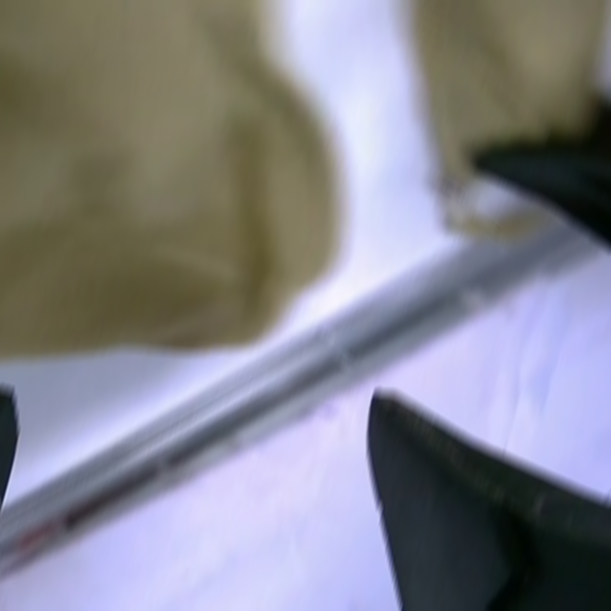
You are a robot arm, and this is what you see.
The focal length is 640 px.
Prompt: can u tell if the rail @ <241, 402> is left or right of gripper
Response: right

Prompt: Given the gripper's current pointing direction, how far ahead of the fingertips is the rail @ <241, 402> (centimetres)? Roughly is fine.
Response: 6

